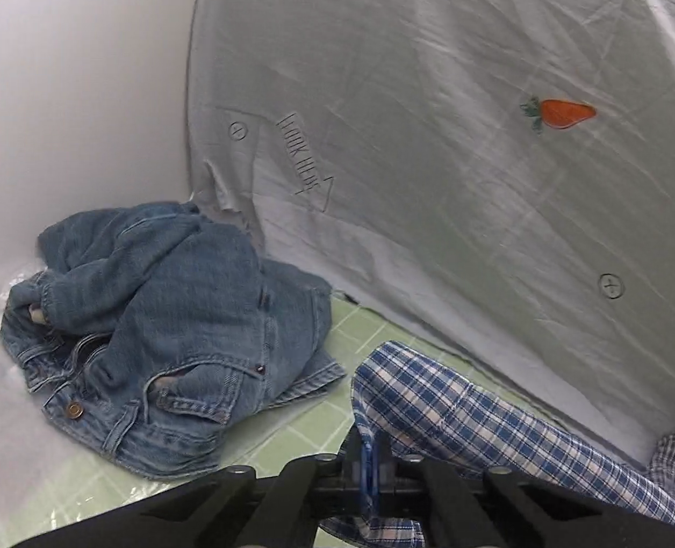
Question: Locate a crumpled denim jacket and estimate the distance from the camera (metres).
Answer: (166, 340), 0.310 m

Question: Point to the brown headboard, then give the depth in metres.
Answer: can't see any brown headboard

